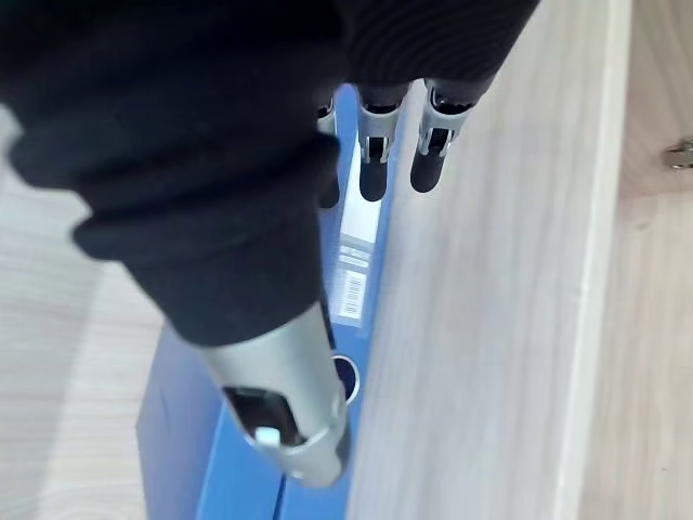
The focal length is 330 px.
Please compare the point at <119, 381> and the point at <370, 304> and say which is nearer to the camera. The point at <370, 304>
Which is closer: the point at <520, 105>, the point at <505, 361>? The point at <505, 361>
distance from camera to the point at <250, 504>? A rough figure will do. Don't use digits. Six inches
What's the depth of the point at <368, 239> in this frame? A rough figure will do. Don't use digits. Eight inches
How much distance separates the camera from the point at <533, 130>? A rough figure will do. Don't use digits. Six inches
